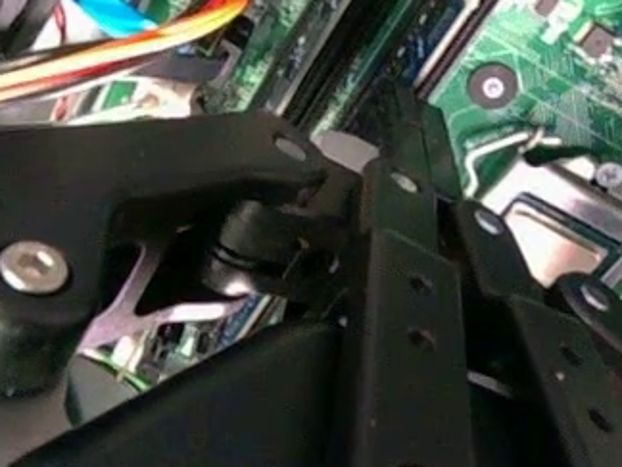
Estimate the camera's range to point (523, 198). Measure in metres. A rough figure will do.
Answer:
About 0.19 metres.
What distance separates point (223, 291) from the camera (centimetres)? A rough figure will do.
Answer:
About 11 centimetres.
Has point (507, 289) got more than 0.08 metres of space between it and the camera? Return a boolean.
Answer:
True
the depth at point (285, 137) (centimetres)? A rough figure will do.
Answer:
Depth: 12 centimetres.
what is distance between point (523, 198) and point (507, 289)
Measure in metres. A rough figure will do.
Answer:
About 0.08 metres.
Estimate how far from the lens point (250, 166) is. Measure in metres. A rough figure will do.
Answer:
Close to 0.11 metres.
